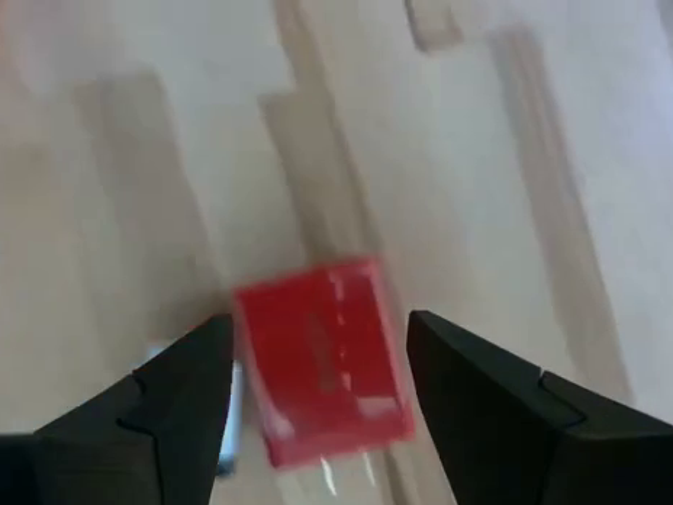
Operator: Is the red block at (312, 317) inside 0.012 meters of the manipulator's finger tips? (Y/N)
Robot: N.
